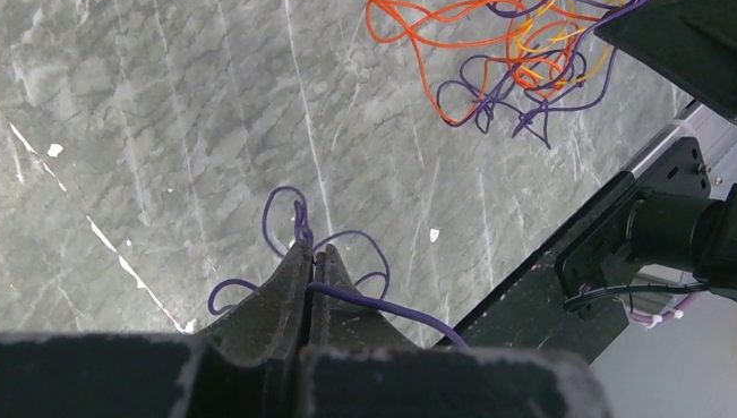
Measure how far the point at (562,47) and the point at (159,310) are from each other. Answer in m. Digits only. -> 0.350
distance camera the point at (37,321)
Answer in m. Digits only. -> 0.246
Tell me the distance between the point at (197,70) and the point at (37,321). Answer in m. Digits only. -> 0.159
